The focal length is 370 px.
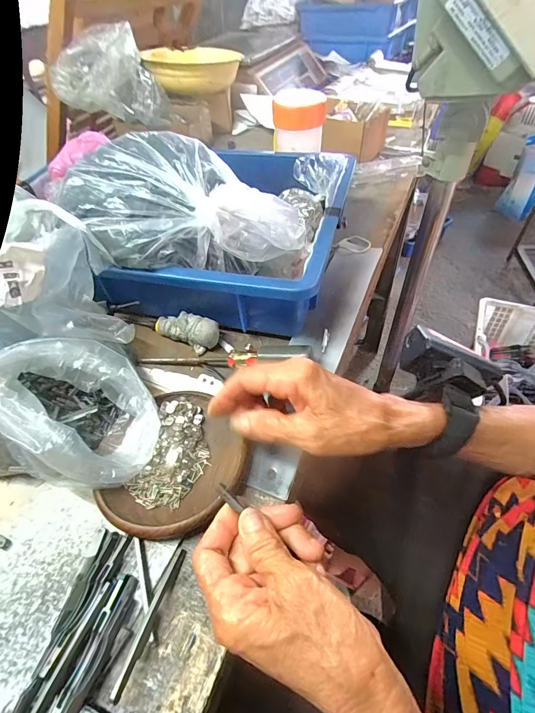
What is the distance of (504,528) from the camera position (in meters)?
0.295

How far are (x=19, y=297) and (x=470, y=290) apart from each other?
1.432 metres

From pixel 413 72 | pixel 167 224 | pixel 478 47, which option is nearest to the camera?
pixel 167 224

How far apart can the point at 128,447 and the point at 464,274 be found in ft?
4.922

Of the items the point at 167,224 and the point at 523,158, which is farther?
the point at 523,158

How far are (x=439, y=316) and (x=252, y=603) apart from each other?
1.311 meters

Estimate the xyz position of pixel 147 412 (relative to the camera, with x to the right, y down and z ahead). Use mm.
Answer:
(-95, 44, 293)

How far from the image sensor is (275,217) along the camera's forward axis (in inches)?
13.26

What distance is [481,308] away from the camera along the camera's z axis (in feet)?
2.989

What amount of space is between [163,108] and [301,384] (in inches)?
24.85

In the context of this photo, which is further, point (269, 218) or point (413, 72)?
point (413, 72)

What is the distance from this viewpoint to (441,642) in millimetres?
282

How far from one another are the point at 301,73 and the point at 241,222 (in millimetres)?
849

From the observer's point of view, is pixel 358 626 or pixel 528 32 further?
pixel 528 32

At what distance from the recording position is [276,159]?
500mm

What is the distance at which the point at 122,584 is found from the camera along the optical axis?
237mm

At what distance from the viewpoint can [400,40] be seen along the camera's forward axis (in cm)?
118.6

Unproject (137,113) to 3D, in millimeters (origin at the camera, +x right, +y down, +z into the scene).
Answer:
(-215, -401, 611)

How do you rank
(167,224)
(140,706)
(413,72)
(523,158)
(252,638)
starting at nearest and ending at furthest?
1. (252,638)
2. (140,706)
3. (167,224)
4. (413,72)
5. (523,158)

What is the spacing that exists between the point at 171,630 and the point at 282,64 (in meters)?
1.079

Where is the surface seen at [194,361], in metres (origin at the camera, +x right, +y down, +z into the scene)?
(-0.070, 0.005, 0.355)

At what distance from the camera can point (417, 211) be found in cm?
146.0

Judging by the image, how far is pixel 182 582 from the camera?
0.786 feet
